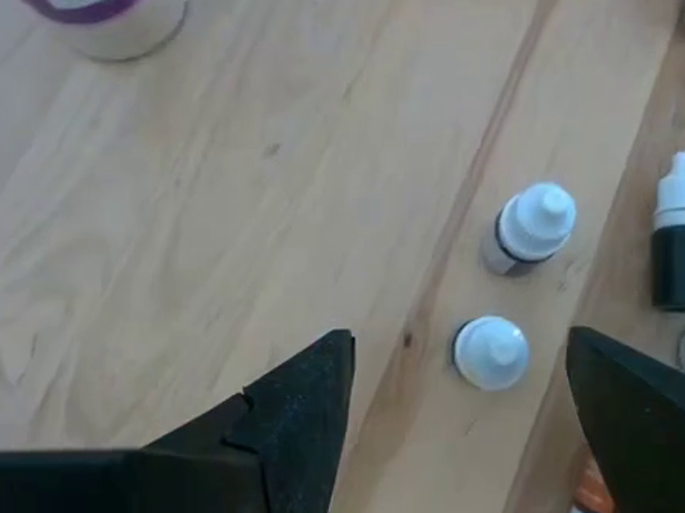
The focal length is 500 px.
Suppose a camera move to centre the white cap at (490, 340) is too large. Which side of centre will the white cap at (490, 340) end up on, right or left?

left

Splitting the image with a vertical line between the white cap at (490, 340) and the purple-labelled jar, is the purple-labelled jar in the left or right part?

left

Trimming one side off the image so that the purple-labelled jar is cut out, which side goes, the right or left?

left

